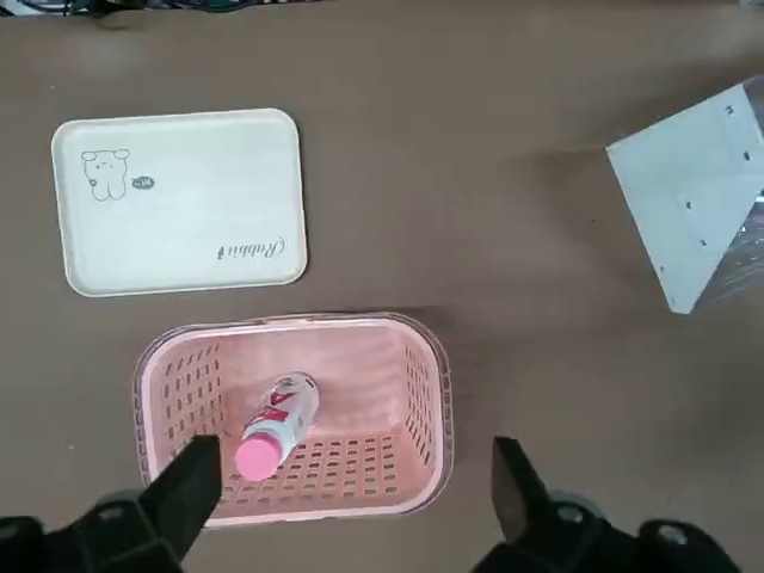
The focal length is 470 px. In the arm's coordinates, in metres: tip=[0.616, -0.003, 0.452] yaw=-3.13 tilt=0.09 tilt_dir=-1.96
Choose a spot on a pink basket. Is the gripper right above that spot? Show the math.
Pink basket: pixel (375, 456)
Going straight down, the gripper lands at: (371, 317)
Gap right in the picture ≈ 0.005 m
Gap up in the picture ≈ -0.160 m
Picture right, in the arm's axes = (cos(yaw), sin(yaw)) = (cos(-3.13), sin(-3.13)) = (-1.000, -0.012)
Picture up, in the arm's axes = (-sin(yaw), cos(yaw)) = (0.012, -1.000)
Move = gap right * picture right + gap up * picture up = 0.005 * (-1.000, -0.012) + (-0.160) * (0.012, -1.000) = (-0.007, 0.160) m
New position = tip + move = (0.616, -0.003) + (-0.007, 0.160) = (0.609, 0.157) m
Length of the move = sqrt((-0.007)^2 + 0.160^2) = 0.160 m
Lined up (within 0.02 m)? 0.160 >= 0.02, so no
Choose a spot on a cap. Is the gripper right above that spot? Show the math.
Cap: pixel (258, 454)
Going straight down, the gripper lands at: (371, 317)
Gap right in the picture ≈ -0.098 m
Gap up in the picture ≈ -0.102 m
Picture right, in the arm's axes = (cos(yaw), sin(yaw)) = (cos(-3.13), sin(-3.13)) = (-1.000, -0.012)
Picture up, in the arm's axes = (-sin(yaw), cos(yaw)) = (0.012, -1.000)
Move = gap right * picture right + gap up * picture up = -0.098 * (-1.000, -0.012) + (-0.102) * (0.012, -1.000) = (0.097, 0.103) m
New position = tip + move = (0.616, -0.003) + (0.097, 0.103) = (0.713, 0.100) m
Length of the move = sqrt(0.097^2 + 0.103^2) = 0.141 m
Lined up (within 0.02 m)? 0.141 >= 0.02, so no
